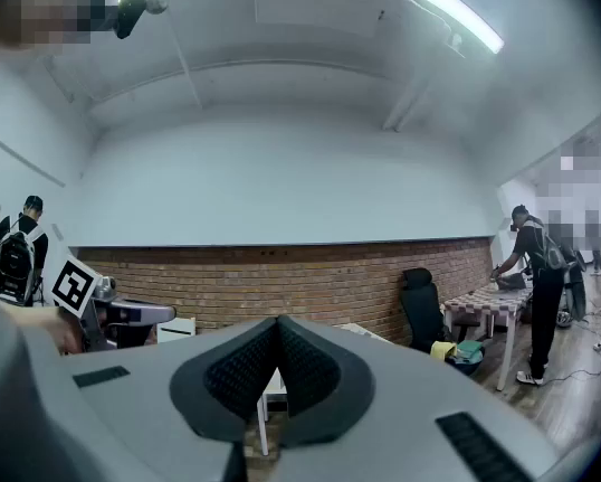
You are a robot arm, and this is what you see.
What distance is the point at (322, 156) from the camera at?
147.6 centimeters

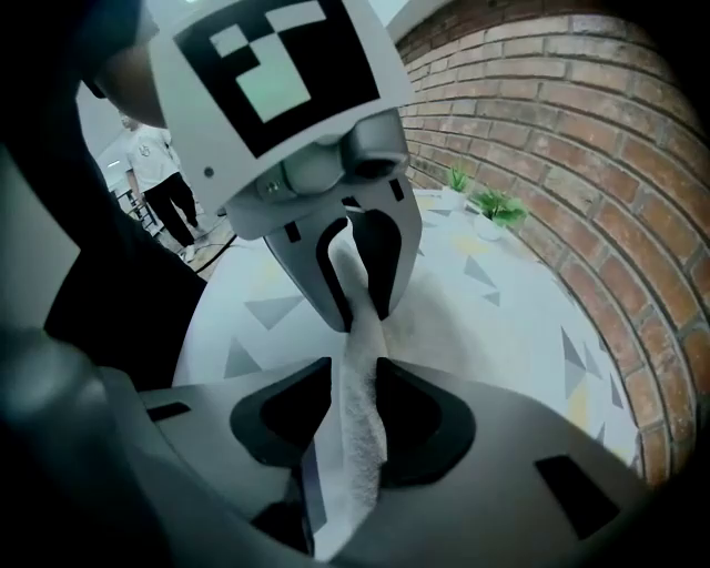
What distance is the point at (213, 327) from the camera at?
15.4 centimeters

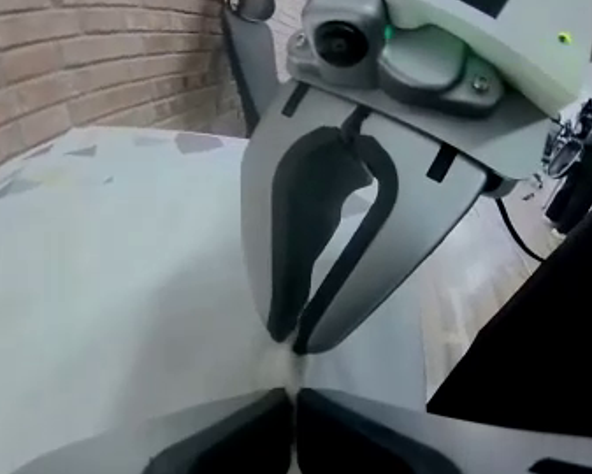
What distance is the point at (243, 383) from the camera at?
11.2 centimeters

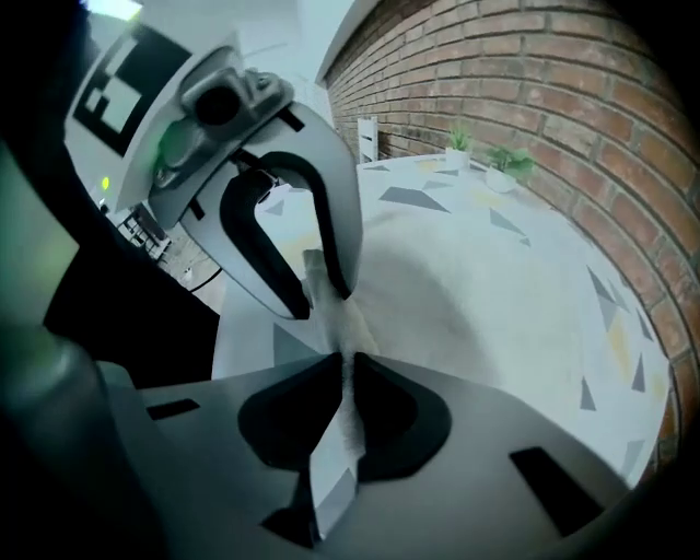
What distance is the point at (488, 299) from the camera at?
12.6 centimeters

